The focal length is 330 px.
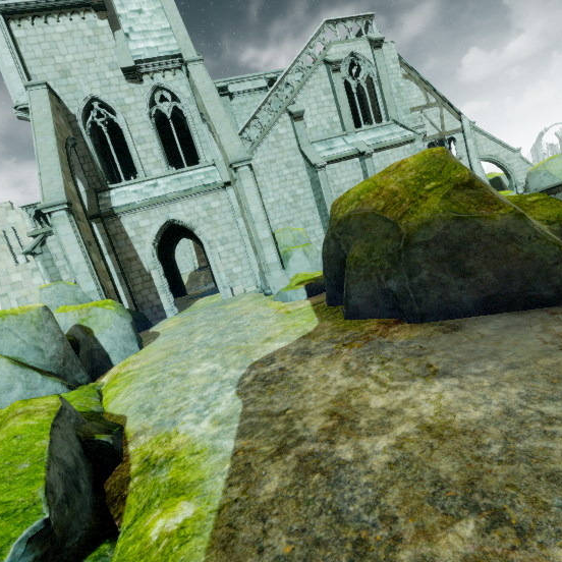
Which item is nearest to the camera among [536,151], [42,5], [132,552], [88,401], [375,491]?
[375,491]

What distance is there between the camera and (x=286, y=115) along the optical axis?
767 inches

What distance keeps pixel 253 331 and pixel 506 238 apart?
632cm

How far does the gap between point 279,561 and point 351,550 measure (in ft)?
1.78

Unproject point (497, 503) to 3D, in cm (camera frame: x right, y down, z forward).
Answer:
(156, 160, 226)

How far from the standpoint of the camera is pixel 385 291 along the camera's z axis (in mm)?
6691

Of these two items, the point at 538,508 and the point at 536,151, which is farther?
the point at 536,151

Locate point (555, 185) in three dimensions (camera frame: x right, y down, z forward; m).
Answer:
(15.00, -5.20, 17.20)

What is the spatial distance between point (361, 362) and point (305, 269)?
9.78 meters

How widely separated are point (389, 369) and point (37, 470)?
424 centimetres

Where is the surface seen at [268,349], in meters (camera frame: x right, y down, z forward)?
(-0.27, 1.52, 7.18)

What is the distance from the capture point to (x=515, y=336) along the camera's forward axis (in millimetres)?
4405

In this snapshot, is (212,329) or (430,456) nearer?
(430,456)

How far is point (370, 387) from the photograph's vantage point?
4.33 metres

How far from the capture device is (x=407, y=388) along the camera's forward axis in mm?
4020

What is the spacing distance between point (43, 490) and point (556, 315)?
660 centimetres

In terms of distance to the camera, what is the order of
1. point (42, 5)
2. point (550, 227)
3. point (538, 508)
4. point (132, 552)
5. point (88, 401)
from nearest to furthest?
point (538, 508) → point (132, 552) → point (550, 227) → point (88, 401) → point (42, 5)

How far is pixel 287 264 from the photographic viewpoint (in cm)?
1478

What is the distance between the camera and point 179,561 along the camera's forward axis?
8.80ft

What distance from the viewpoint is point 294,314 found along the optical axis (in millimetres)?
9604

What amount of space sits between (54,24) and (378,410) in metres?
21.8

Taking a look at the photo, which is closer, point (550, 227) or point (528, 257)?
point (528, 257)

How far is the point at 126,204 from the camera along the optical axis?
53.5 feet
